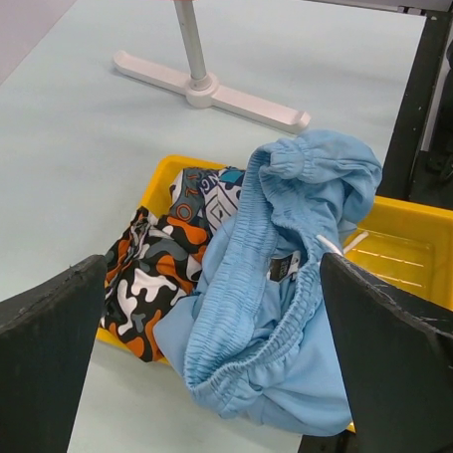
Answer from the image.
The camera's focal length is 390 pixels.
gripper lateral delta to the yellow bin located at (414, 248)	Right: 24 centimetres
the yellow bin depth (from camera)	47 centimetres
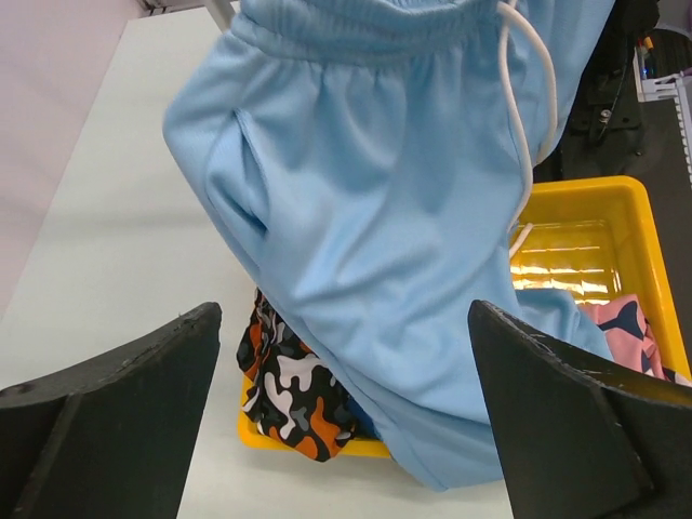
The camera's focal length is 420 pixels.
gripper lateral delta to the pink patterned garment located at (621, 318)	Right: 22 centimetres
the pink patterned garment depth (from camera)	33 centimetres
